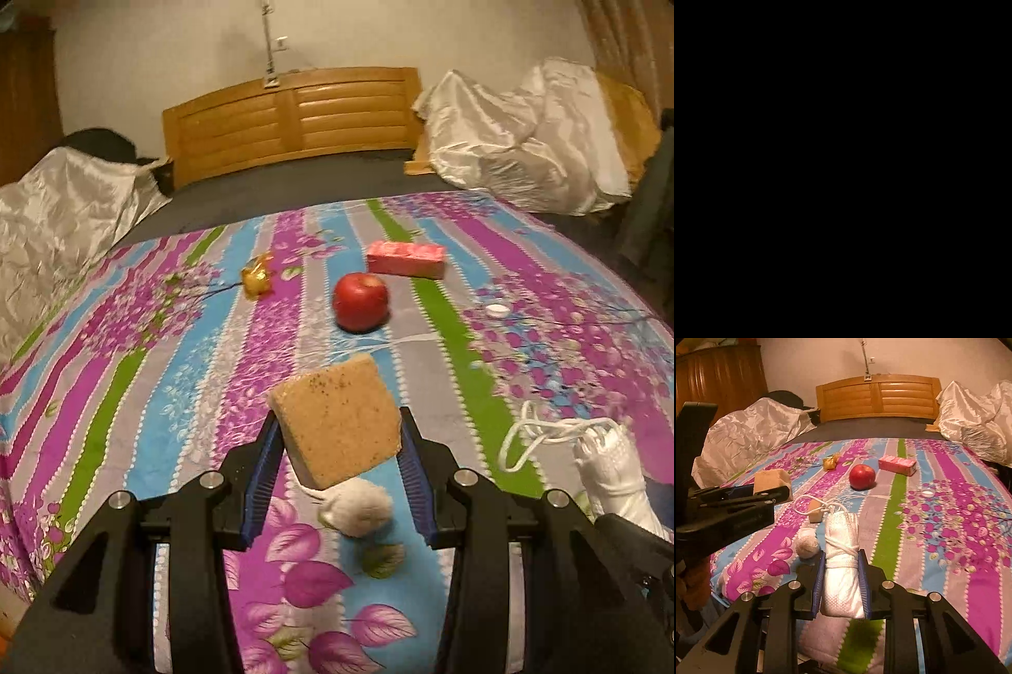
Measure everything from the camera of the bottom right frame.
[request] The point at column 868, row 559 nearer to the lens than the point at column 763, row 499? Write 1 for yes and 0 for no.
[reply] 0
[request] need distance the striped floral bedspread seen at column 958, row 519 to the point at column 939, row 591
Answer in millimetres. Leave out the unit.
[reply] 187
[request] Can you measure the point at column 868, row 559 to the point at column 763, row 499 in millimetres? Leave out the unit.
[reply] 204
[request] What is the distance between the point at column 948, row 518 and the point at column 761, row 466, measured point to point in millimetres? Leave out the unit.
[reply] 905
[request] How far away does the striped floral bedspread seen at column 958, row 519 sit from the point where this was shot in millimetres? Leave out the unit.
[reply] 291
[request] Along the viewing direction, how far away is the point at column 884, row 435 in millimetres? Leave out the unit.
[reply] 959
